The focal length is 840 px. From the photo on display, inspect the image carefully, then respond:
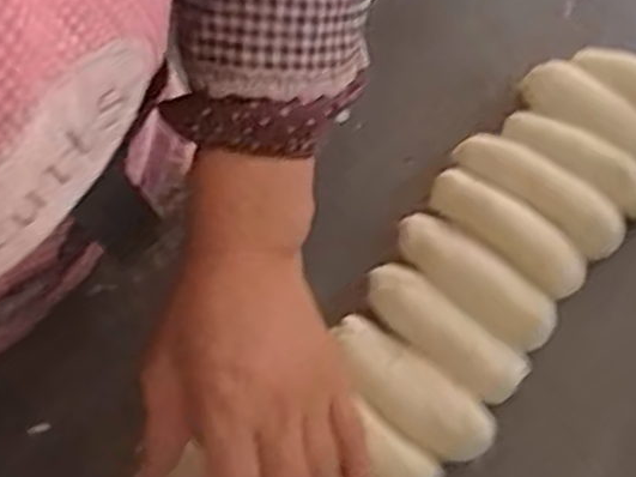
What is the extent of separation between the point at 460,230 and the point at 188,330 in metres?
0.179

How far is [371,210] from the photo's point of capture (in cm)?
54.8

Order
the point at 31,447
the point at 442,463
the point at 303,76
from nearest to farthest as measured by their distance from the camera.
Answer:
the point at 303,76 → the point at 442,463 → the point at 31,447

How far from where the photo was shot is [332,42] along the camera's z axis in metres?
0.411

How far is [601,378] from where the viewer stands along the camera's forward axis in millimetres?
492

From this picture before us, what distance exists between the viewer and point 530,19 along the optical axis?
1.941 feet

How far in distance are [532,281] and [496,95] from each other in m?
0.143

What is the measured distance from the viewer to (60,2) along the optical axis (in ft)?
0.849

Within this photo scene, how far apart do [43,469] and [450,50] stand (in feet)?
1.221

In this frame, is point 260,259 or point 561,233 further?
point 561,233

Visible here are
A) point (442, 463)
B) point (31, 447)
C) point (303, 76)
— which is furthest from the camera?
point (31, 447)

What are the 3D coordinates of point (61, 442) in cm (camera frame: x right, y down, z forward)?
(-14.6, 12.1, 52.5)

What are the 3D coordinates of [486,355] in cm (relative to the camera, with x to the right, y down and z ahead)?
(9.8, 6.8, 47.6)

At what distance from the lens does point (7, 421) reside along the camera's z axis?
526mm

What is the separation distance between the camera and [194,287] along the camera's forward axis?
1.414ft

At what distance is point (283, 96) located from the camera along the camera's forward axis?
404mm

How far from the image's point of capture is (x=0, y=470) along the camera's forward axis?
515 mm

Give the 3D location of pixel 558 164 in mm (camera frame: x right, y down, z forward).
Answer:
(152, -47, 516)

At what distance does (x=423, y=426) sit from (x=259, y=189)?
0.159m

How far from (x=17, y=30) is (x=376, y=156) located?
341 millimetres

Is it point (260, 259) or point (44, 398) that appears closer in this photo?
point (260, 259)

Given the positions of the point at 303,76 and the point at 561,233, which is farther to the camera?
the point at 561,233

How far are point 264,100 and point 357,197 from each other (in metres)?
0.163
